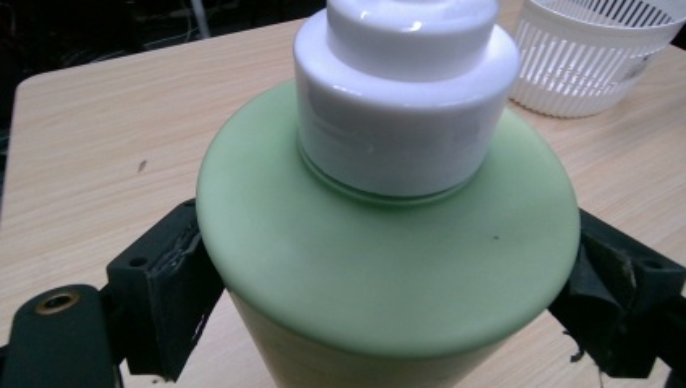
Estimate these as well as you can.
What's the depth to the bottle at 389,267?
2.2 inches
Straight-line distance, the surface at 23,70 to the white basket at 601,55?
72.9 inches
Roughly how far is the surface at 641,134 from the surface at 573,177 in the actual scene?
4.6 inches
What's the spatial distance between the surface at 385,65 and the surface at 411,228?
1.1 inches
